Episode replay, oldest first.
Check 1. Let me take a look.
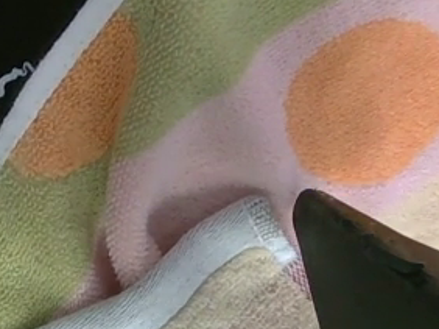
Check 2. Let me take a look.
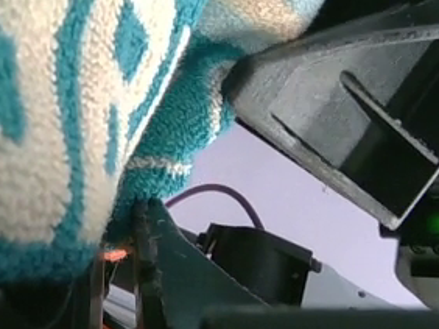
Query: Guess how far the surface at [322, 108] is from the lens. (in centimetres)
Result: 16.5cm
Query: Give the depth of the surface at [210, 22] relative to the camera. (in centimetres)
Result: 14.8cm
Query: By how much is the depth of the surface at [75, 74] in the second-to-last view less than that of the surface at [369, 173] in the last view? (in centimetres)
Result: 5.2cm
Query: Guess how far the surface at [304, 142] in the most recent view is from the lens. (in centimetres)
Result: 16.6cm
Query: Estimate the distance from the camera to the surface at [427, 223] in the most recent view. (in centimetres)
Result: 30.9cm
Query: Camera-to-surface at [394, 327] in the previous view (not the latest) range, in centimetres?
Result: 10.4cm
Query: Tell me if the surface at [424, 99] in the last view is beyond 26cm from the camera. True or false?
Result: false
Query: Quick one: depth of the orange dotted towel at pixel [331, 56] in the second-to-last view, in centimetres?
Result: 15.0cm
